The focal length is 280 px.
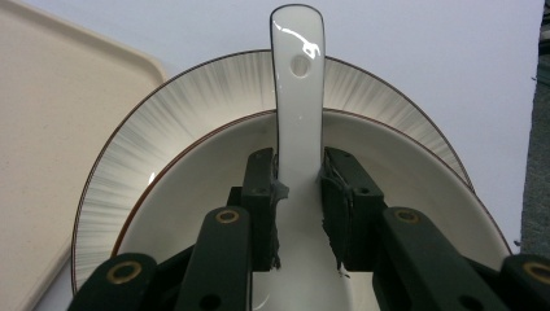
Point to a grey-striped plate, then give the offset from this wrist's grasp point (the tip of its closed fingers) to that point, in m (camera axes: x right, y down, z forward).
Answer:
(161, 130), offset (-0.069, -0.020, 0.038)

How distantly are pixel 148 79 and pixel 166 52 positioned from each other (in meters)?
0.027

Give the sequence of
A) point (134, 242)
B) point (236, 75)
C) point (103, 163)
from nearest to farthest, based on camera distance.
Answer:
point (134, 242) → point (103, 163) → point (236, 75)

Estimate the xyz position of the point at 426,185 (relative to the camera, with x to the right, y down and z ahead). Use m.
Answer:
(0.052, 0.011, 0.097)

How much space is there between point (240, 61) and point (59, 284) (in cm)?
14.6

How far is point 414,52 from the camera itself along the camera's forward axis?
0.208 metres

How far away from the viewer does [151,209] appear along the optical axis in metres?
0.084

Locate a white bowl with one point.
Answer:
(196, 188)

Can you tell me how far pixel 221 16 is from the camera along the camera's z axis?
210 millimetres

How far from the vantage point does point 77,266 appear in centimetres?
11.3

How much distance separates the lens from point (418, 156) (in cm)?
9.4

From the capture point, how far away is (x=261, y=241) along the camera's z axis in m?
0.073

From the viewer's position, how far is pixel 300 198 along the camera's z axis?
92 millimetres

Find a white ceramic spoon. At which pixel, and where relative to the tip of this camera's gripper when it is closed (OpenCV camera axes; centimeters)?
[298, 97], offset (-0.2, -2.2, -3.4)

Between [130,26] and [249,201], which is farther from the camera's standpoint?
[130,26]

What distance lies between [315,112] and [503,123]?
0.182 m

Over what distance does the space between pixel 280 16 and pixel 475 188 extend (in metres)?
0.164

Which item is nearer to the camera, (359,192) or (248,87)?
(359,192)

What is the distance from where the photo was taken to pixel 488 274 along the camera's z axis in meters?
0.060

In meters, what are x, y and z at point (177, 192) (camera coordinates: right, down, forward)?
(-0.028, 0.011, 0.080)
